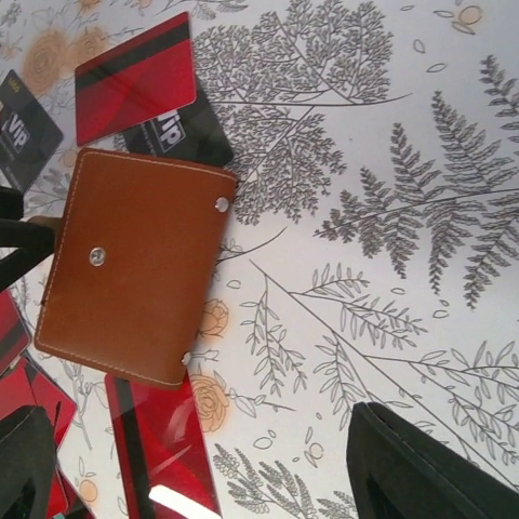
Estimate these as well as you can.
If you're looking at the thin card at (135,81) in the image and want to look at the black VIP credit card at (24,146) next, which way do you shift your gaze, left or right? Left
If the image centre were the origin and the x-axis pointed left, would the thin card at (135,81)'s x value be negative or positive? Positive
